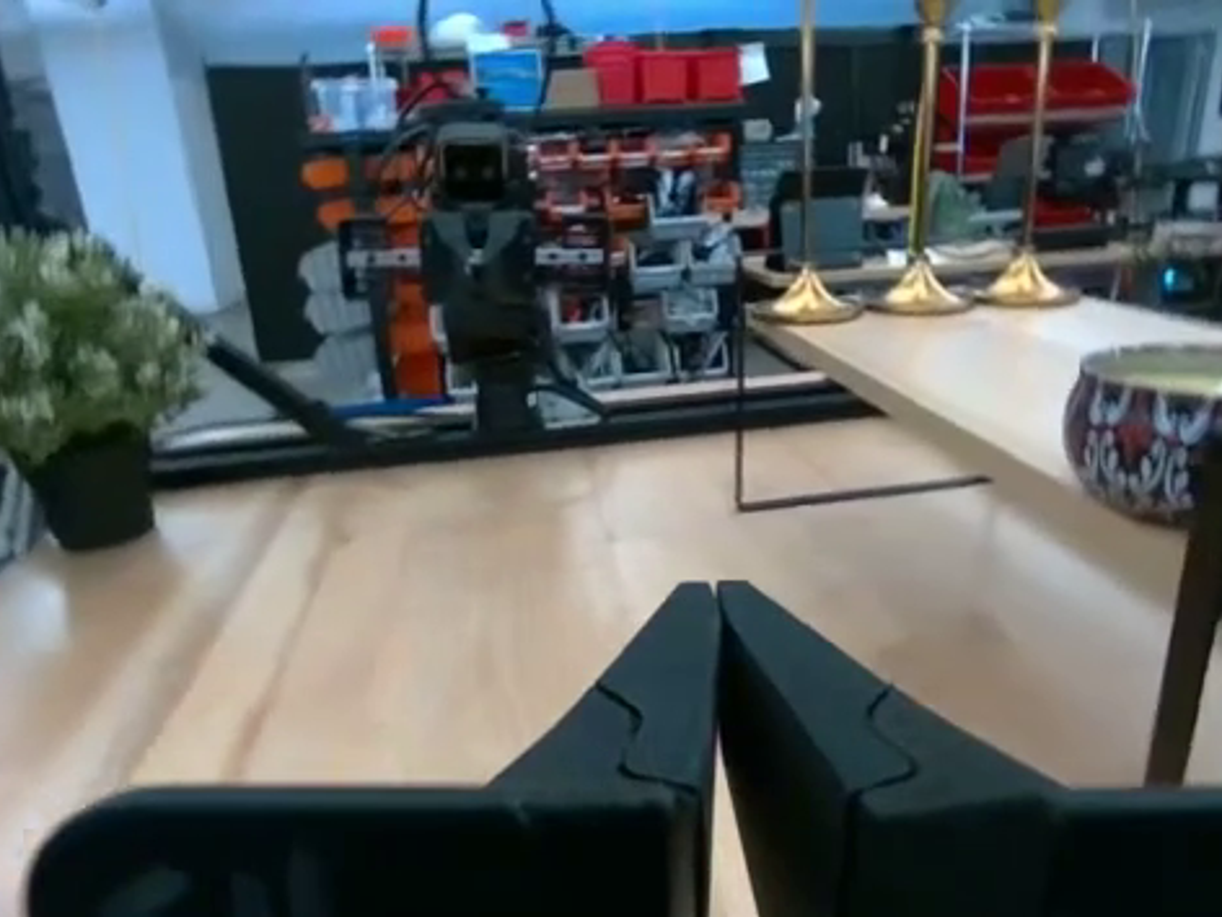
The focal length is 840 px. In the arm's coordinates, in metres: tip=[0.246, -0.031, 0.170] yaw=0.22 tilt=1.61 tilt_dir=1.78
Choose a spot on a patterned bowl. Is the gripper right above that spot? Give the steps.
Patterned bowl: pixel (1150, 397)
Where the gripper would land: below the picture
Offset right in the picture ~ 0.115 m
Offset up in the picture ~ 0.096 m
Picture right, in the arm's axes = (cos(yaw), sin(yaw)) = (cos(0.22), sin(0.22)) = (0.976, 0.218)
Picture up, in the arm's axes = (-sin(yaw), cos(yaw)) = (-0.218, 0.976)
Move = offset right * picture right + offset up * picture up = 0.115 * (0.976, 0.218) + 0.096 * (-0.218, 0.976) = (0.091, 0.119) m
Goal = tip + move = (0.246, -0.031) + (0.091, 0.119) = (0.337, 0.088) m
Length of the move = sqrt(0.091**2 + 0.119**2) = 0.150 m
Lined up (within 0.02 m)? 0.150 >= 0.02, so no
